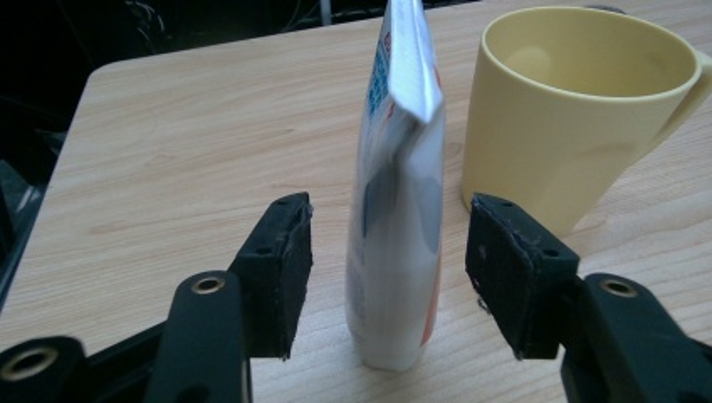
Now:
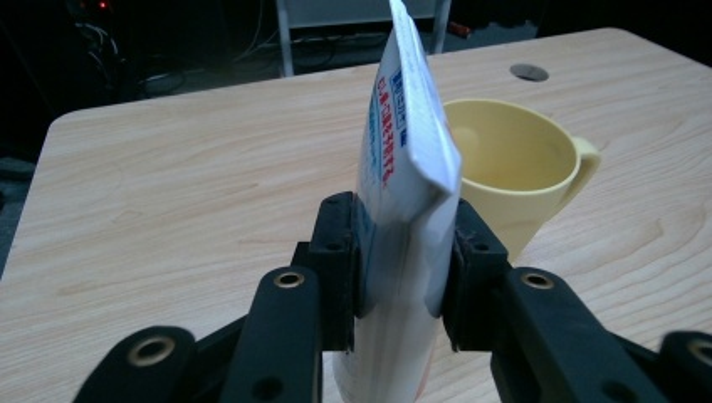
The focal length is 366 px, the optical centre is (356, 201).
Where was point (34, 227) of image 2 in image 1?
[70, 169]
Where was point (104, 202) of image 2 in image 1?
[137, 146]
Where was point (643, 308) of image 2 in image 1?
out of view
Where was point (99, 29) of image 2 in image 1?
[148, 6]
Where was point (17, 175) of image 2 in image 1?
hidden
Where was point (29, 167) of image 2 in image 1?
hidden
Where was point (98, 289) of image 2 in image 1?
[127, 229]
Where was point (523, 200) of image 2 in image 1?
[622, 111]
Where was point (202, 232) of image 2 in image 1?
[234, 176]
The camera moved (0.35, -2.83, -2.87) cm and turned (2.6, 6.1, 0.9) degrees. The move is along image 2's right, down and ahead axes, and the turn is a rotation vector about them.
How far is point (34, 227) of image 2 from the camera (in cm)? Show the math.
Same point in image 1: (70, 169)
Lens distortion: small
Without the rotation = (70, 169) rotated by (-2.6, -6.1, -0.9) degrees = (2, 189)
Parallax in y = 189 − 227 = -38 px
Pixels from centre = 189 − 201 = -12 px
Depth = (focal length × move down − pixels from centre × move ahead) ÷ parallax = (366 × (-2.83) − (-12) × (-2.87)) ÷ (-38) = (-1035.78 − 34.44) ÷ (-38) = -1070.22 ÷ (-38) = 28.2 cm
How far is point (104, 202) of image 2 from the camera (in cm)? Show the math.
Same point in image 1: (137, 146)
Lens distortion: small
Without the rotation = (137, 146) rotated by (-2.6, -6.1, -0.9) degrees = (81, 163)
Parallax in y = 163 − 202 = -39 px
Pixels from centre = 163 − 201 = -38 px
Depth = (focal length × move down − pixels from centre × move ahead) ÷ parallax = (366 × (-2.83) − (-38) × (-2.87)) ÷ (-39) = (-1035.78 − 109.06) ÷ (-39) = -1144.84 ÷ (-39) = 29.4 cm
